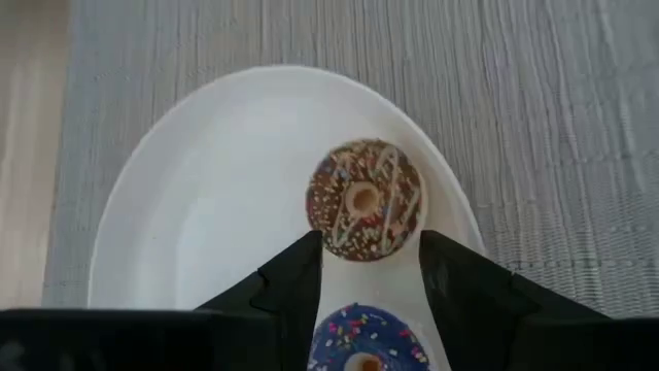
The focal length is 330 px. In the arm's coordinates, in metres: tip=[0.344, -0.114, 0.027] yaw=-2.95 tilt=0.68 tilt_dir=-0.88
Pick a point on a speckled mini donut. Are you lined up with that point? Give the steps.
Speckled mini donut: pixel (363, 201)
Where the gripper would land, going straight down: (369, 248)
Error right in the image: about -0.002 m
Error up in the image: about 0.017 m
Image right, in the arm's axes = (cos(yaw), sin(yaw)) = (cos(-2.95), sin(-2.95)) = (-0.982, -0.190)
Image up, in the arm's axes = (-sin(yaw), cos(yaw)) = (0.190, -0.982)
Move = error right * image right + error up * image up = -0.002 * (-0.982, -0.190) + 0.017 * (0.190, -0.982) = (0.005, -0.016) m
Goal = tip + move = (0.344, -0.114) + (0.005, -0.016) = (0.349, -0.130) m
Length of the move = sqrt(0.005^2 + (-0.016)^2) = 0.017 m
Lined up (within 0.02 m)? 0.017 < 0.02, so yes
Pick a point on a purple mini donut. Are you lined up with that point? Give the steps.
Purple mini donut: pixel (360, 345)
Where the gripper would land, going straight down: (369, 248)
Error right in the image: about -0.004 m
Error up in the image: about -0.032 m
Image right, in the arm's axes = (cos(yaw), sin(yaw)) = (cos(-2.95), sin(-2.95)) = (-0.982, -0.190)
Image up, in the arm's axes = (-sin(yaw), cos(yaw)) = (0.190, -0.982)
Move = error right * image right + error up * image up = -0.004 * (-0.982, -0.190) + (-0.032) * (0.190, -0.982) = (-0.002, 0.032) m
Goal = tip + move = (0.344, -0.114) + (-0.002, 0.032) = (0.342, -0.082) m
Length of the move = sqrt((-0.002)^2 + 0.032^2) = 0.032 m
Lined up (within 0.02 m)? 0.032 >= 0.02, so no
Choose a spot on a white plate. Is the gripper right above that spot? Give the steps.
White plate: pixel (206, 227)
Where the gripper would land, going straight down: (369, 248)
Error right in the image: about -0.090 m
Error up in the image: about 0.014 m
Image right, in the arm's axes = (cos(yaw), sin(yaw)) = (cos(-2.95), sin(-2.95)) = (-0.982, -0.190)
Image up, in the arm's axes = (-sin(yaw), cos(yaw)) = (0.190, -0.982)
Move = error right * image right + error up * image up = -0.090 * (-0.982, -0.190) + 0.014 * (0.190, -0.982) = (0.091, 0.003) m
Goal = tip + move = (0.344, -0.114) + (0.091, 0.003) = (0.435, -0.111) m
Length of the move = sqrt(0.091^2 + 0.003^2) = 0.091 m
Lined up (within 0.02 m)? 0.091 >= 0.02, so no
